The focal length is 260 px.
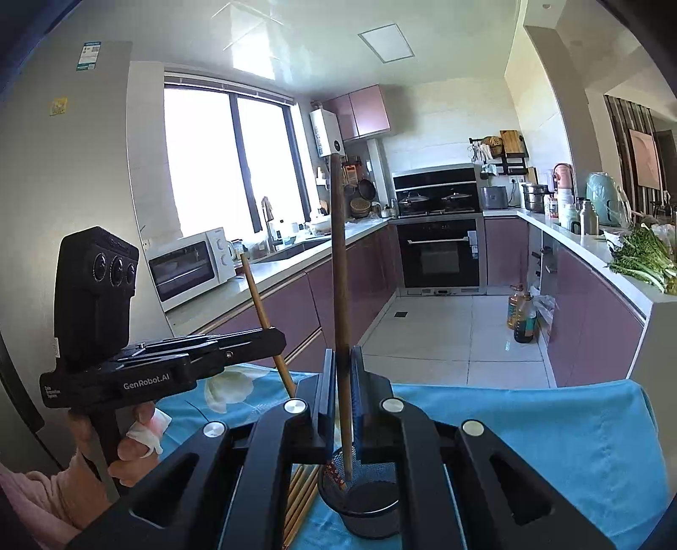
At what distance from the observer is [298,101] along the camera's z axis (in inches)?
81.56

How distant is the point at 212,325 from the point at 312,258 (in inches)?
26.37

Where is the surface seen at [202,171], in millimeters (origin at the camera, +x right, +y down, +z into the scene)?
(-917, -803, 1414)

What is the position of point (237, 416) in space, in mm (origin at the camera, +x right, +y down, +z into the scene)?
(-187, 225, 409)

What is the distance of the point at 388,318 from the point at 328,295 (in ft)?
3.137

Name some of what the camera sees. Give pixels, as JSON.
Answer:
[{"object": "black mesh cup", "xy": [364, 504]}, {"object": "darker chopstick", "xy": [339, 271]}]

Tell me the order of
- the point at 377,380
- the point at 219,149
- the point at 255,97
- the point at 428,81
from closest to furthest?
the point at 377,380 → the point at 219,149 → the point at 255,97 → the point at 428,81

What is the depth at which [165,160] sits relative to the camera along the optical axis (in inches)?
41.13

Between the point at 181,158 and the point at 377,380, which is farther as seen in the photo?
the point at 181,158

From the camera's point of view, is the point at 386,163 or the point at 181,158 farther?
the point at 386,163

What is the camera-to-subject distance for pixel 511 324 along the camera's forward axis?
1.608m

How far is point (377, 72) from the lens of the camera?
1799mm

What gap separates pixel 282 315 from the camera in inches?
44.30

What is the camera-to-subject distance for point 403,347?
1.811 m

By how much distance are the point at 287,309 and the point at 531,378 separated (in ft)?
4.604

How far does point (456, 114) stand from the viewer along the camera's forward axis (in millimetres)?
2091

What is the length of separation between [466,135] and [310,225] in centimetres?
192.9

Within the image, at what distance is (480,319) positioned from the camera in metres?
1.885
